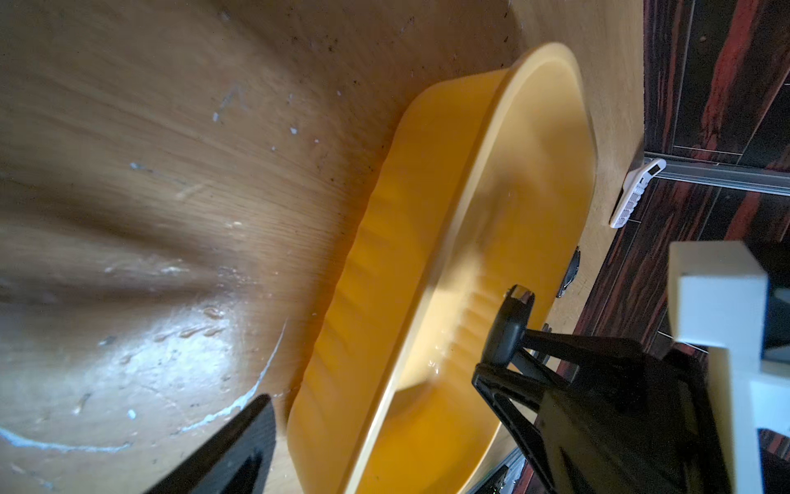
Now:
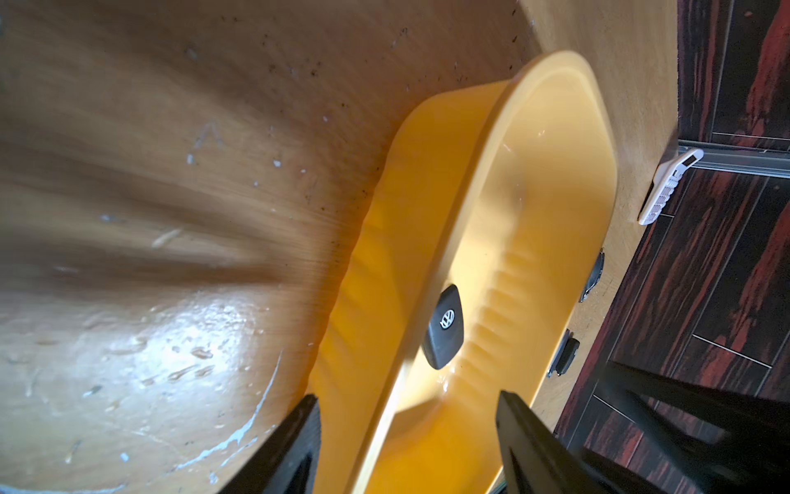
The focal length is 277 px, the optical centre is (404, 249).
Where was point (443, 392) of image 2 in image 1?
[435, 374]
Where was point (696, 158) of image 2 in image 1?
[660, 168]
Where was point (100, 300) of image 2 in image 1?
[122, 247]
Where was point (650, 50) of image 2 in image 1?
[620, 64]
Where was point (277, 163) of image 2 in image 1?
[293, 130]
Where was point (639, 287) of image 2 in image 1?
[610, 287]
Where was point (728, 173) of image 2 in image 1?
[686, 184]
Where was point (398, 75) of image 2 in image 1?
[404, 59]
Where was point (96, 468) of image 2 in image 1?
[103, 423]
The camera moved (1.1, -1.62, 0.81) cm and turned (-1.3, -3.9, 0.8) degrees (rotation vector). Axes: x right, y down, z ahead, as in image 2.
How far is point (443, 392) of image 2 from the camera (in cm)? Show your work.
In image 1: (435, 374)
Lens distortion: small, but non-square pixels can throw off triangulation
Estimated depth ~ 24.5 cm
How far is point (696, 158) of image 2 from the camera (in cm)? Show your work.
In image 1: (660, 168)
Lens distortion: small
Corrected for the turn = (660, 168) rotated by (1.3, 3.9, -0.8) degrees = (698, 151)
Parallax in y = 151 - 158 = -7 px, too small to triangulate
Estimated depth ~ 54.3 cm
